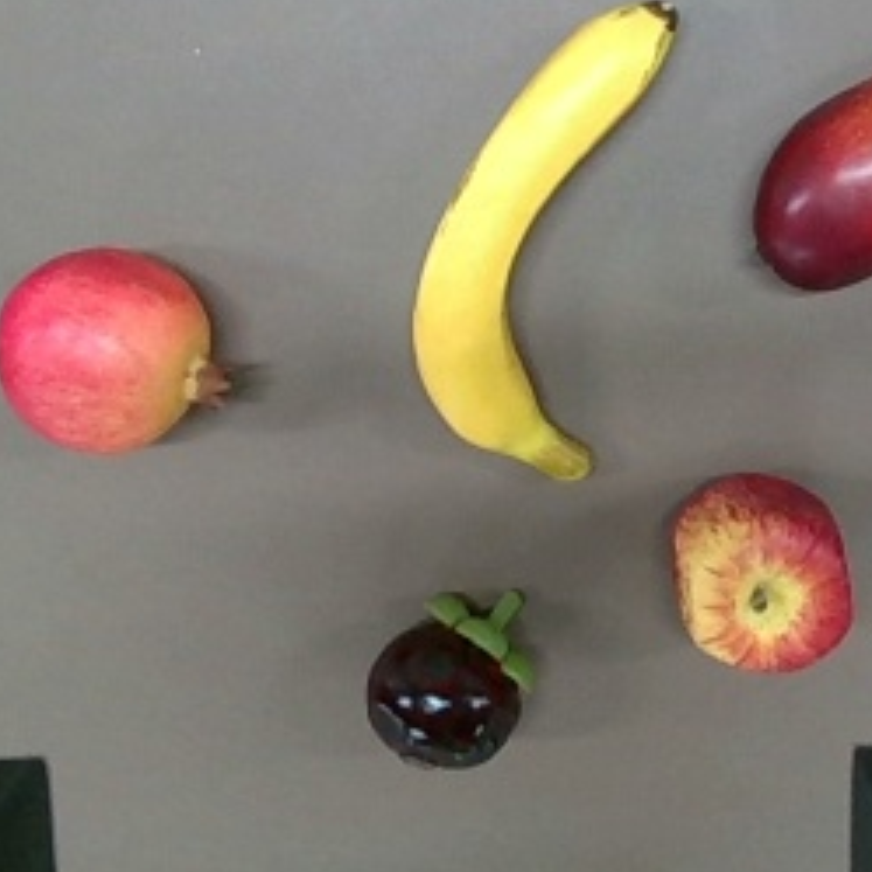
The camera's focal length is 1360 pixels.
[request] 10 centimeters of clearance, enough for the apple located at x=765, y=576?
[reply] yep
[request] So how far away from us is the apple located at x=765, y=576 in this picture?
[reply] Close to 49.5 centimeters.
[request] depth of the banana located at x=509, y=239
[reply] 50.9 centimeters from the camera.
